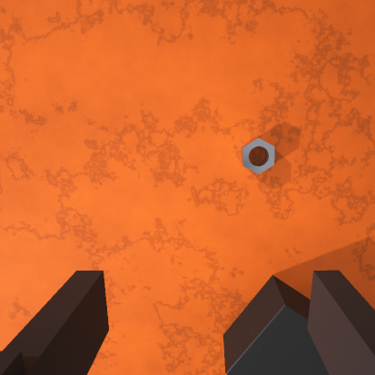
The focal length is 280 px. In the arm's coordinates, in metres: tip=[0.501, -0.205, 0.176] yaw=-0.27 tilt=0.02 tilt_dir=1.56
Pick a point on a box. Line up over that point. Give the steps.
Box: at (280, 352)
Going straight down, the gripper lands at: (210, 199)
Error right in the image ≈ 0.059 m
Error up in the image ≈ -0.118 m
Image right, in the arm's axes = (cos(yaw), sin(yaw)) = (cos(-0.27), sin(-0.27)) = (0.964, -0.267)
Image up, in the arm's axes = (-sin(yaw), cos(yaw)) = (0.267, 0.964)
Move = error right · image right + error up · image up = 0.059 · (0.964, -0.267) + (-0.118) · (0.267, 0.964) = (0.025, -0.130) m
Target = tip + move = (0.501, -0.205) + (0.025, -0.130) = (0.526, -0.335) m
Length of the move = √(0.025² + (-0.130)²) = 0.132 m
Lined up to begin with (within 0.02 m)? 0.132 ≥ 0.02, so no
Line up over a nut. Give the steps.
Nut: at (265, 162)
Going straight down, the gripper lands at: (210, 199)
Error right in the image ≈ 0.045 m
Error up in the image ≈ 0.034 m
Image right, in the arm's axes = (cos(yaw), sin(yaw)) = (cos(-0.27), sin(-0.27)) = (0.964, -0.267)
Image up, in the arm's axes = (-sin(yaw), cos(yaw)) = (0.267, 0.964)
Move = error right · image right + error up · image up = 0.045 · (0.964, -0.267) + 0.034 · (0.267, 0.964) = (0.052, 0.021) m
Target = tip + move = (0.501, -0.205) + (0.052, 0.021) = (0.553, -0.184) m
Length of the move = √(0.052² + 0.021²) = 0.056 m
Lined up to begin with (within 0.02 m)? 0.056 ≥ 0.02, so no
